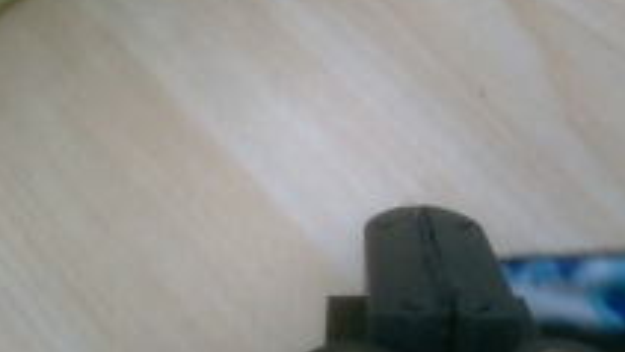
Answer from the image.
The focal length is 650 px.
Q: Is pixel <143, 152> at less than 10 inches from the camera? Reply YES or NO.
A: YES
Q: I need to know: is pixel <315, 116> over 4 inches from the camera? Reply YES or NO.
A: YES
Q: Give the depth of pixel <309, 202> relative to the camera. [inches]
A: Depth: 5.0 inches.
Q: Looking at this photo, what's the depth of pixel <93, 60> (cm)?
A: About 14.6 centimeters from the camera.
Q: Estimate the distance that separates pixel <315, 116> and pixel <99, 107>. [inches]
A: It comes to 1.8 inches.
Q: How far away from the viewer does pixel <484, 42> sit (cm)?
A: The depth is 13.7 centimeters.
